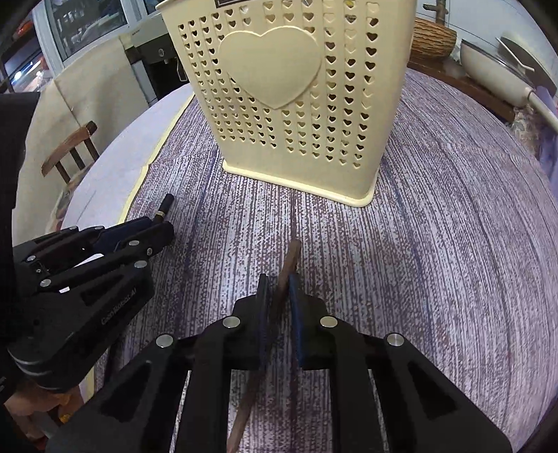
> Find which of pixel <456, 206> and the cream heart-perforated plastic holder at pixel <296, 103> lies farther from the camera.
Pixel <456, 206>.
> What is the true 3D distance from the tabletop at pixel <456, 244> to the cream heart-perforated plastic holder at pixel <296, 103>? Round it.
About 15 centimetres.
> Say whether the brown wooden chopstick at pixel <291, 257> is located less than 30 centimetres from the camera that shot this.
Yes.
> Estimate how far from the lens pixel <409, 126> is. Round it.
About 20 centimetres.
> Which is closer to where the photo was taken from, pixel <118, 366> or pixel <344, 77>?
Pixel <344, 77>.
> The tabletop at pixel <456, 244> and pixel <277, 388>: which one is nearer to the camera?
Pixel <277, 388>.
